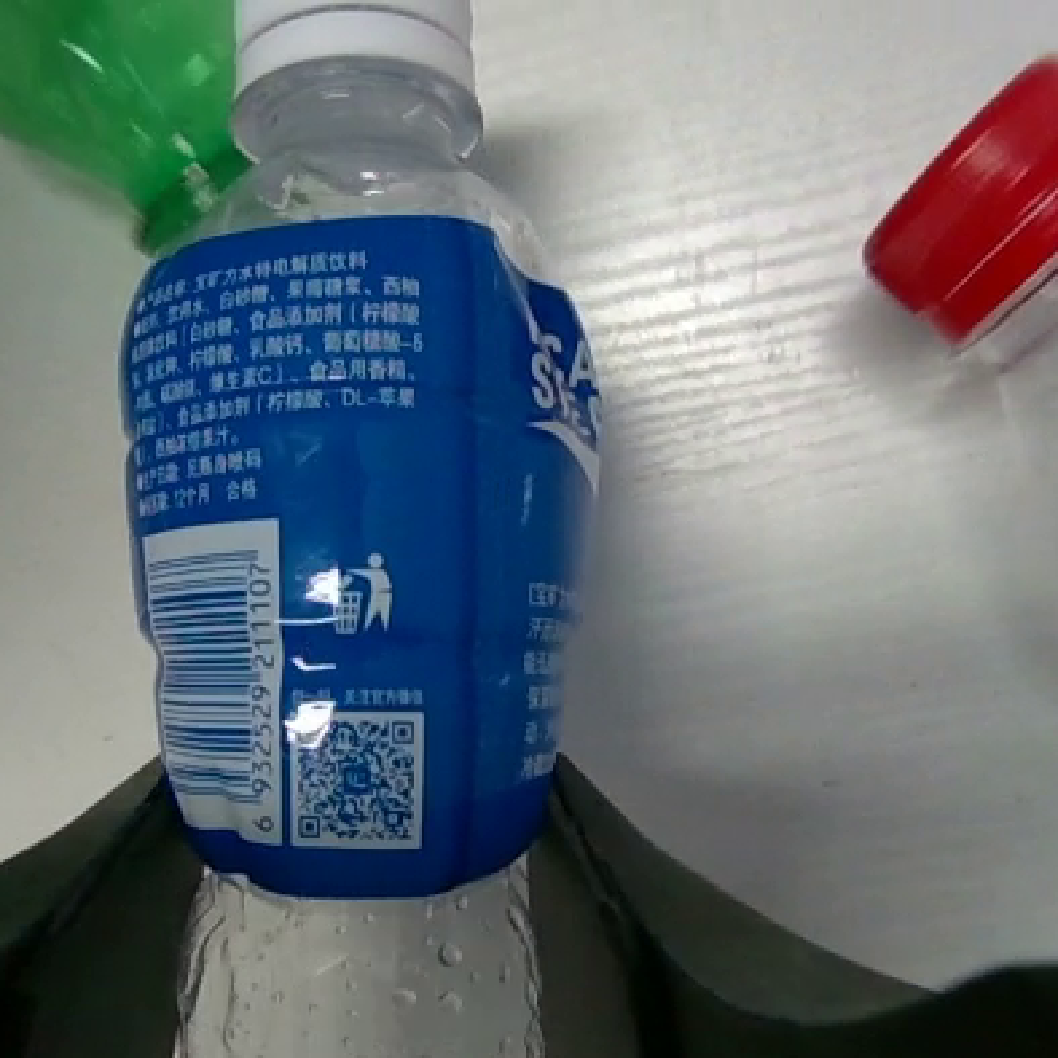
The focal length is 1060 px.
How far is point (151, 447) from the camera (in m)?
0.112
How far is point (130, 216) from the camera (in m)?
0.201
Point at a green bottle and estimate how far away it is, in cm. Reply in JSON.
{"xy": [119, 87], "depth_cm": 16.8}
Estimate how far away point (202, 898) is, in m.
0.128
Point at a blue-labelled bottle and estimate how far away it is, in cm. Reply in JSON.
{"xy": [363, 390], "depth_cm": 10.4}
